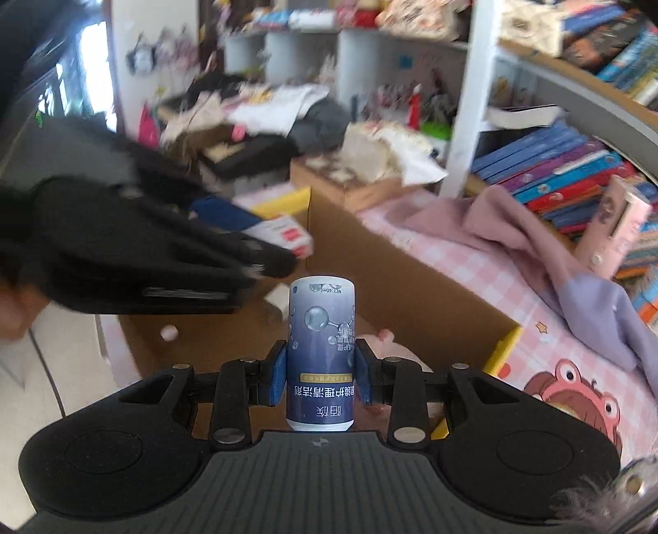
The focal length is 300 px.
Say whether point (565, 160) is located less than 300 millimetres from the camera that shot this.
No
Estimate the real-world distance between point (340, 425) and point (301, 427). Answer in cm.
The distance is about 1.5 centimetres.
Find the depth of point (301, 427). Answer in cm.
That's 11.1 centimetres.
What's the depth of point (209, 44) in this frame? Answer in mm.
1683 millimetres or so.
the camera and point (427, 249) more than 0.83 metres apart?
No
